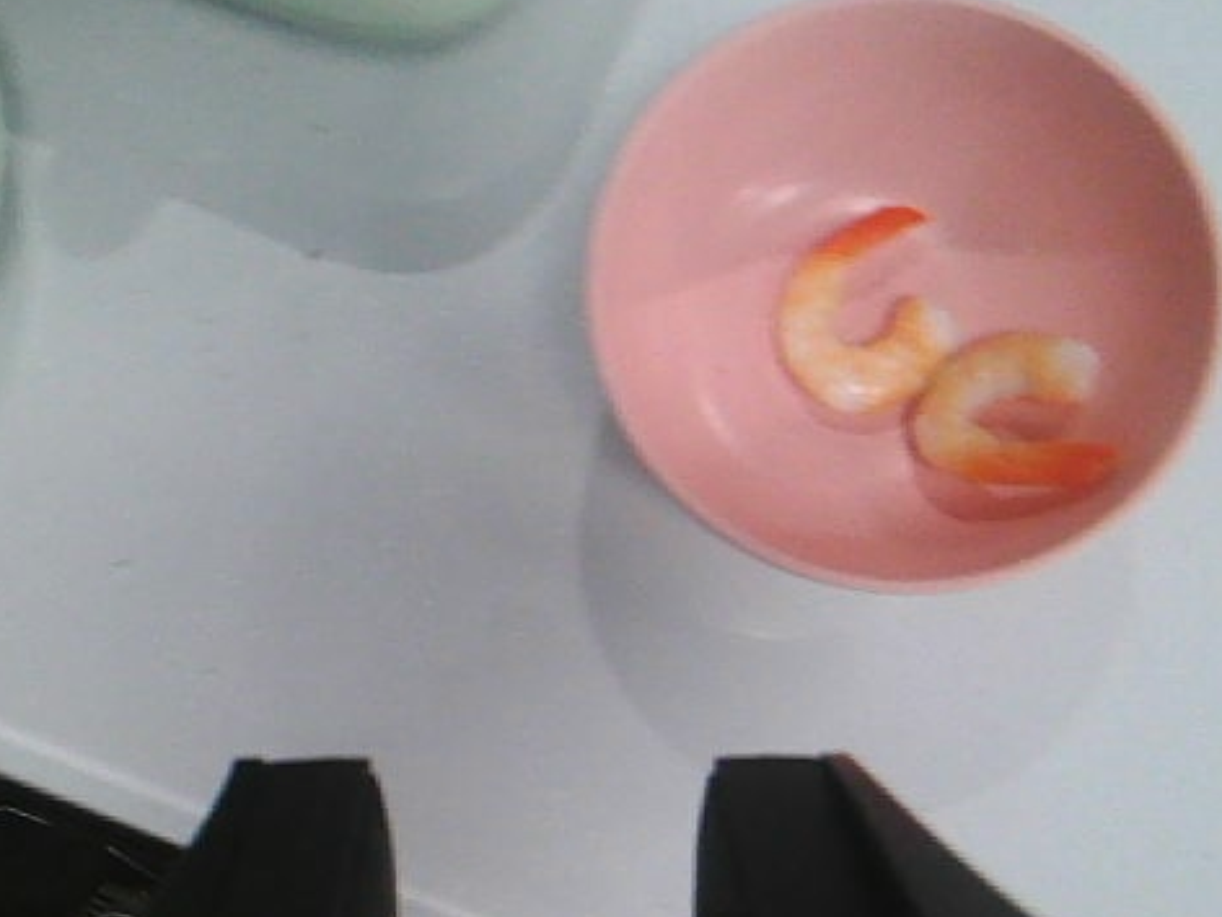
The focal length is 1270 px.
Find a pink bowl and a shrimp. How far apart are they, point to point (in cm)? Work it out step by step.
Pink bowl: at (847, 104), depth ≈ 30.6 cm
Shrimp: at (871, 376), depth ≈ 31.6 cm
Gap in the image plane ≈ 6.4 cm
Depth gap = 31.6 - 30.6 = 1.0 cm
Distance = √(gap in the image plane² + depth gap²) = √(6.4² + 1.0²) = 6.5 cm
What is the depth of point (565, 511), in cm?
32.4
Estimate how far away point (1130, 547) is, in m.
0.323
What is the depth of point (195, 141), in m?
0.343
